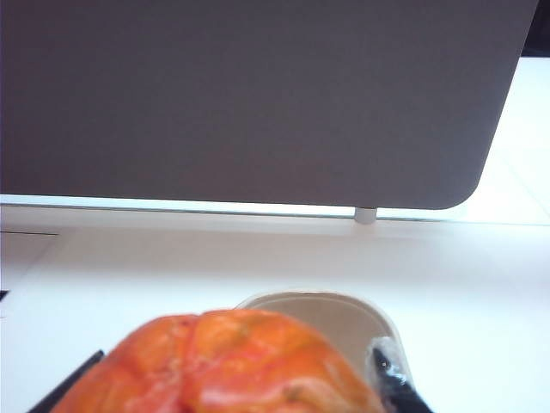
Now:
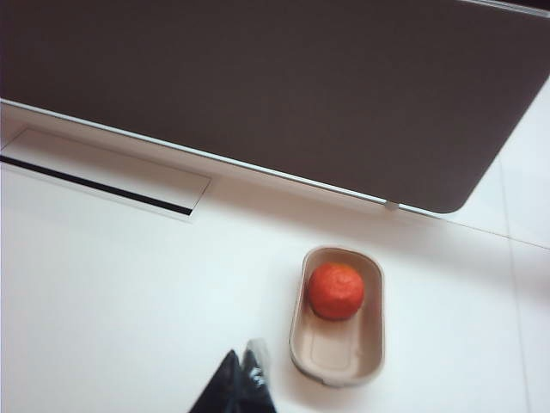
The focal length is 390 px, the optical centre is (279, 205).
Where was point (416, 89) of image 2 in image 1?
out of view
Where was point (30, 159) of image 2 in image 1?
out of view
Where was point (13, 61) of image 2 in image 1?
out of view
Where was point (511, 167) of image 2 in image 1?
[505, 144]
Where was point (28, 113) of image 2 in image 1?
out of view
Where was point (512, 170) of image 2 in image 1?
[508, 147]
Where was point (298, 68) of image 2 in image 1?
out of view
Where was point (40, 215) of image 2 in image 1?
out of view
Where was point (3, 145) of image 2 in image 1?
out of view
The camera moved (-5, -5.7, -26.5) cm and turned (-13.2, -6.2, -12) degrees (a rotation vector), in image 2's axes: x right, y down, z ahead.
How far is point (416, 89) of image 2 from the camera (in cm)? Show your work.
Same point in image 1: out of view, so can't triangulate
Estimated depth ~ 46.1 cm
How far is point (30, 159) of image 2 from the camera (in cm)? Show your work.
Same point in image 1: out of view, so can't triangulate
Estimated depth ~ 65.1 cm
